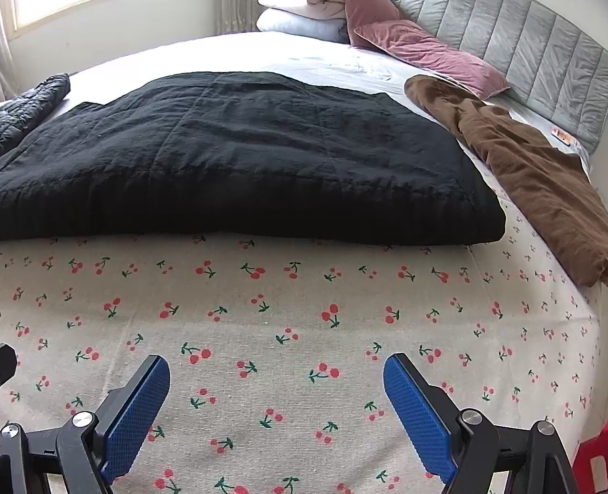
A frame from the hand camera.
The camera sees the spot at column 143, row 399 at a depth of 3 in.
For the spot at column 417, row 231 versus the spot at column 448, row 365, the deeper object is the spot at column 417, row 231.
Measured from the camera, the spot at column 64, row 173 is 7 in away.
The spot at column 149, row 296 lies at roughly 7 in from the camera.
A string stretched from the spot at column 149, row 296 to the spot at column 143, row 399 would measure 5 in.
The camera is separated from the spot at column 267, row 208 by 8 in.
